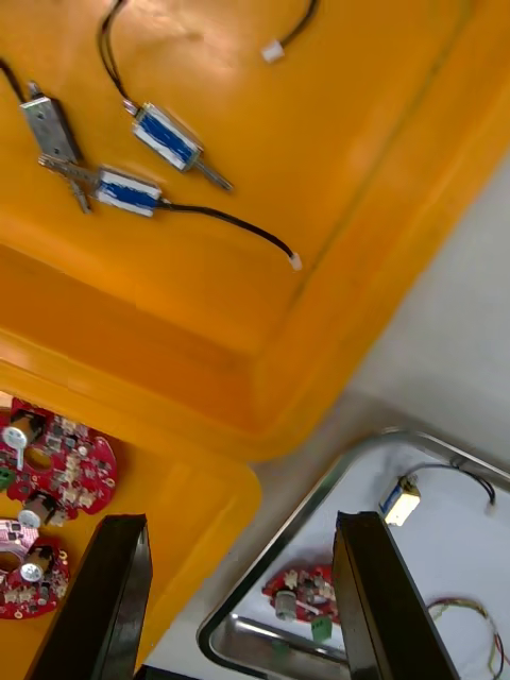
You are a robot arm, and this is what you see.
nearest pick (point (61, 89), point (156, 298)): point (61, 89)
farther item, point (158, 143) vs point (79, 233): point (79, 233)
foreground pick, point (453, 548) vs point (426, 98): point (426, 98)
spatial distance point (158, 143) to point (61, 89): 5.4 cm
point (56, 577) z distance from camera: 30.6 cm
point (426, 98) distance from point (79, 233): 18.3 cm
